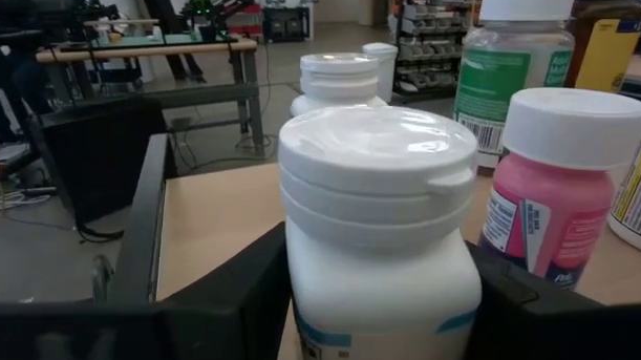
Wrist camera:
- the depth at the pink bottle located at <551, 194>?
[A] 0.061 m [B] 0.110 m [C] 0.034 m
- B
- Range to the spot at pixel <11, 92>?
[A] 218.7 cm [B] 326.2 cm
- A
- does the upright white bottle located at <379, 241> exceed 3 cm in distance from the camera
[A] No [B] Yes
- B
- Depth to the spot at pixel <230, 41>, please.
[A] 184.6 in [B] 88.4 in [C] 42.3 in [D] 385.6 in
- B
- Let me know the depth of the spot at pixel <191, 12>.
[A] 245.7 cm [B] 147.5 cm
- A
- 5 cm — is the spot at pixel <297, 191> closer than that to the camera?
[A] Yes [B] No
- B
